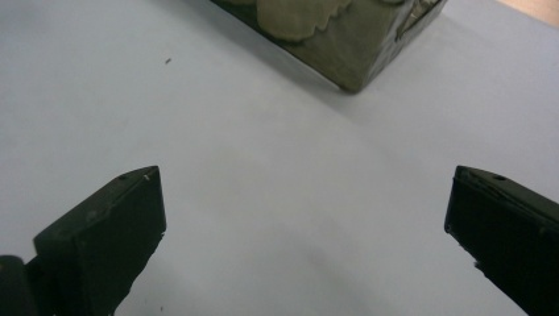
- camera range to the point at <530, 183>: 19.2 centimetres
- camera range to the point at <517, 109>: 22.0 centimetres
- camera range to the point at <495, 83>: 23.1 centimetres
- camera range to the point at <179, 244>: 16.5 centimetres
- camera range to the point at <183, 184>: 18.1 centimetres
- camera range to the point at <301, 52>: 22.1 centimetres
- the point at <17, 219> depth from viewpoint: 16.7 centimetres
